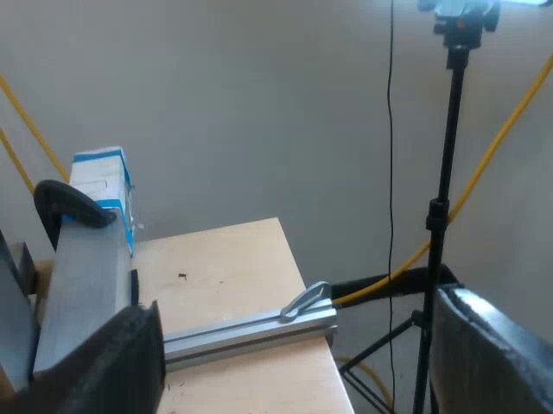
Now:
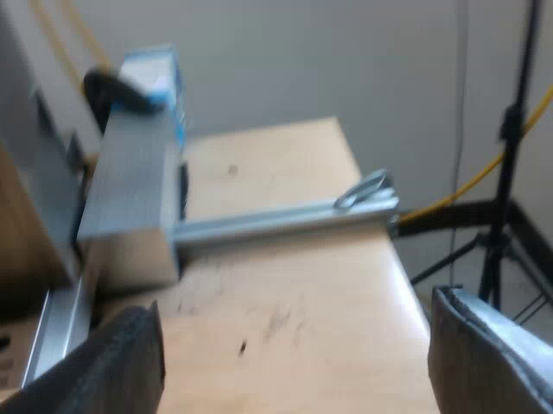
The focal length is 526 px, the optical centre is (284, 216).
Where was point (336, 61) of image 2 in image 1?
[277, 149]
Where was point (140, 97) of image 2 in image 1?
[91, 209]
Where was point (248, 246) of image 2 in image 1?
[198, 359]
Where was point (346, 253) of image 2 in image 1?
[291, 364]
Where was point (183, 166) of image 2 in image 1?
[133, 270]
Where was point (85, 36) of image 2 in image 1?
[31, 128]
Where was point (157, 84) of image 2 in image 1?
[107, 193]
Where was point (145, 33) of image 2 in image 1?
[92, 125]
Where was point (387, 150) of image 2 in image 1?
[327, 227]
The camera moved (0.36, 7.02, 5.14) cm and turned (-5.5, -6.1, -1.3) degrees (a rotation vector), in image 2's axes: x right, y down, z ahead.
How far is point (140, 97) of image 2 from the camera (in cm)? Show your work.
Same point in image 1: (91, 209)
Lens distortion: small
Without the rotation = (91, 209) rotated by (5.5, 6.1, 1.3) degrees = (152, 156)
Parallax in y = 156 - 97 = 59 px
Pixels from centre = 156 - 216 = -60 px
Depth = (focal length * move down - pixels from centre * move ahead) / parallax = (526 * 7.02 - (-60) * 5.14) / 59 = (3692.52 - (-308.4)) / 59 = 4000.92 / 59 = 67.8 cm
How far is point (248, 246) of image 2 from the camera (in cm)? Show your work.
Same point in image 1: (198, 359)
Lens distortion: small
Without the rotation = (198, 359) rotated by (5.5, 6.1, 1.3) degrees = (253, 303)
Parallax in y = 303 - 246 = 57 px
Pixels from centre = 303 - 216 = 87 px
Depth = (focal length * move down - pixels from centre * move ahead) / parallax = (526 * 7.02 - 87 * 5.14) / 57 = (3692.52 - 447.18) / 57 = 3245.34 / 57 = 56.9 cm
